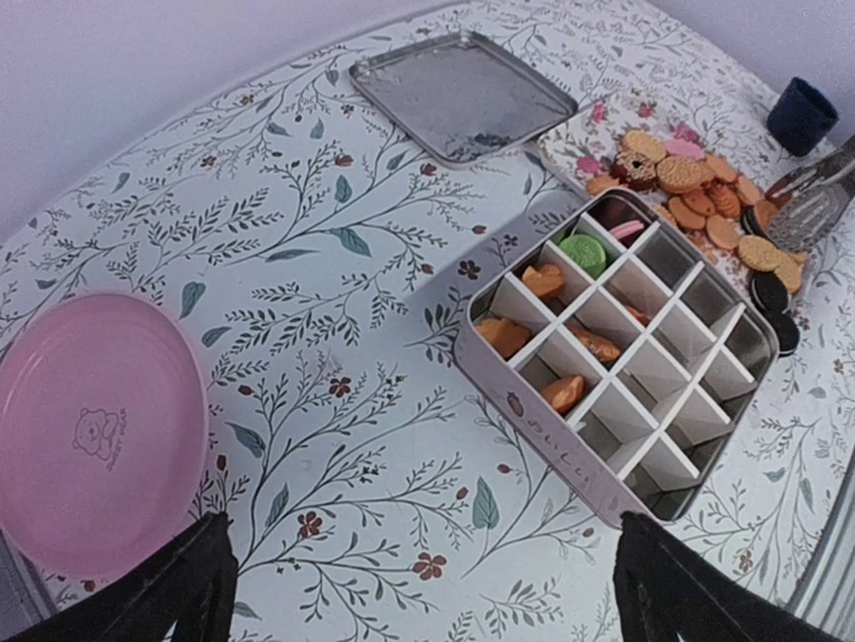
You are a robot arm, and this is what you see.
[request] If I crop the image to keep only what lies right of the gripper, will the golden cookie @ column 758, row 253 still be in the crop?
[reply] yes
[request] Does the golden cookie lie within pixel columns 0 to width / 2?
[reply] no
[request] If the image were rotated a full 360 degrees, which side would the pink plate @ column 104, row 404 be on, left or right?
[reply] left
